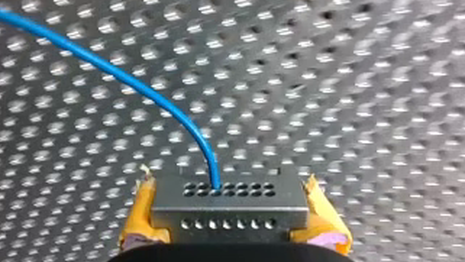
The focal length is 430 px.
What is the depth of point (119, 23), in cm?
25.0
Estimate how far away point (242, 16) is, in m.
0.24
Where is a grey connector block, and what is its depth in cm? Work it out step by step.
Location: (246, 213)
Edges: (152, 209), (306, 205)
Size in the image = √((306 - 152)² + (209 - 205)²) = 154 px
Actual size ≈ 4.0 cm
Depth = focal length × actual size / size in the image = 430 × 4.0 / 154 = 11.2 cm
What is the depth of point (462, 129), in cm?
26.3
